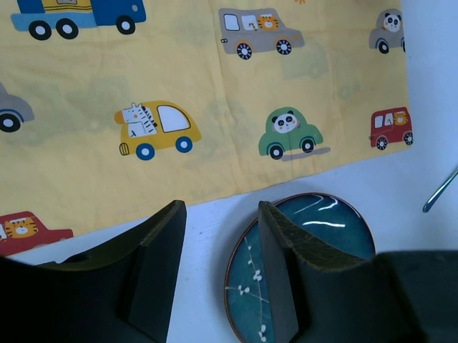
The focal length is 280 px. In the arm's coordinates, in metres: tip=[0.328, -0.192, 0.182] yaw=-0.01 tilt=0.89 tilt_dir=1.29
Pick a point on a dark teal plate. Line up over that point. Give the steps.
Dark teal plate: pixel (323, 214)
Where the gripper would land: (178, 183)
Gap right in the picture ≈ 0.177 m
Gap up in the picture ≈ -0.044 m
Picture right, in the arm's axes = (cos(yaw), sin(yaw)) = (cos(-0.01), sin(-0.01)) = (1.000, -0.010)
Picture up, in the arm's axes = (-sin(yaw), cos(yaw)) = (0.010, 1.000)
Move = gap right × picture right + gap up × picture up = 0.177 × (1.000, -0.010) + (-0.044) × (0.010, 1.000) = (0.177, -0.046) m
Goal = tip + move = (0.328, -0.192) + (0.177, -0.046) = (0.505, -0.238) m
Distance to move = √(0.177² + (-0.046)²) = 0.183 m
Lined up to begin with (within 0.02 m)? 0.183 ≥ 0.02, so no
